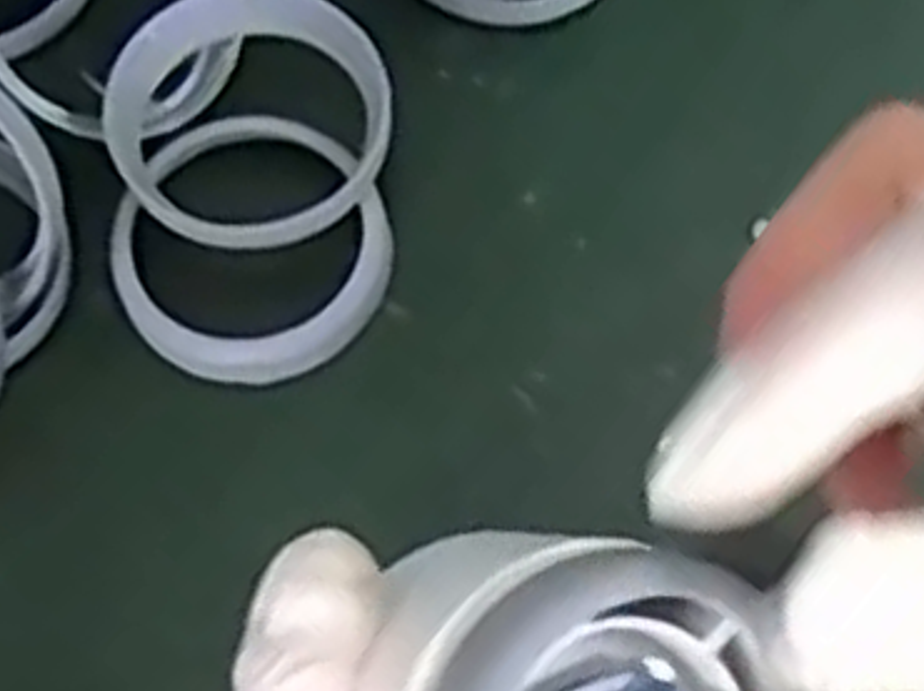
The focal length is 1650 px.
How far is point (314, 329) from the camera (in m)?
0.35
